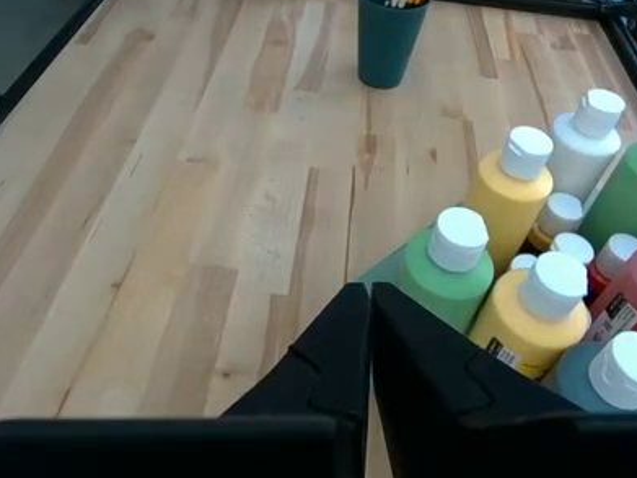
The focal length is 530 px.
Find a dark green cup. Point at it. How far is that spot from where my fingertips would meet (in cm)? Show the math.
Where the fingertips would meet: pixel (381, 308), depth ≈ 10.9 cm
Dark green cup: pixel (388, 25), depth ≈ 56.1 cm
Ahead = object depth − fingertip depth = 56.1 − 10.9 = 45.2 cm
Right of the fingertips ≈ 5.1 cm
Down from the fingertips ≈ -22.3 cm
Distance = √(ahead² + right² + down²) = √(45.2² + 5.1² + (-22.3)²) = 50.7 cm
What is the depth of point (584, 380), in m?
0.240
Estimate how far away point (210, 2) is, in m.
0.739
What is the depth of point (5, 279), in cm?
41.2
